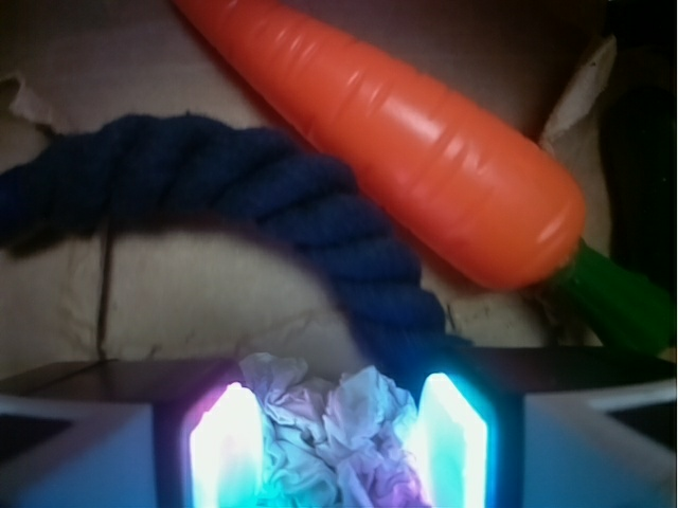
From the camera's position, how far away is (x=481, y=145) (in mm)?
62

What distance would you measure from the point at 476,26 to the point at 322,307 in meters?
0.08

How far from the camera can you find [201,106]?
0.07 meters

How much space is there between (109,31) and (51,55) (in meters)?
0.01

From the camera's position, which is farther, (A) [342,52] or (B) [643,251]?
(B) [643,251]

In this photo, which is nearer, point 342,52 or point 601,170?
point 342,52

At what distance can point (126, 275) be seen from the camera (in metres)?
0.07

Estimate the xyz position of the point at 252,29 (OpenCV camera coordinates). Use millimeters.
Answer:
(-14, -45, 67)

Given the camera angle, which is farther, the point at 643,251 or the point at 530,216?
the point at 643,251

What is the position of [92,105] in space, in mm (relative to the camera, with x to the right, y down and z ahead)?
(-49, -33, 71)

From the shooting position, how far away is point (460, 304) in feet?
0.28

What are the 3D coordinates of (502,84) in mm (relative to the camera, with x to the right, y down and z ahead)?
(47, -45, 87)

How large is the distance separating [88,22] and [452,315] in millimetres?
107

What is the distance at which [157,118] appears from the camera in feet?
0.22

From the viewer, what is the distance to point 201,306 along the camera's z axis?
0.244 feet

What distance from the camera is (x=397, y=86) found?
0.06 meters

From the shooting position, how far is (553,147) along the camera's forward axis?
0.08m

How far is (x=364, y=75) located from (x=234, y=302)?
5.2 cm

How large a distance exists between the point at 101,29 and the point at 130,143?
1.23 inches

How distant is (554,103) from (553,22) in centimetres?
2.5

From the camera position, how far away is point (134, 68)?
0.238 feet
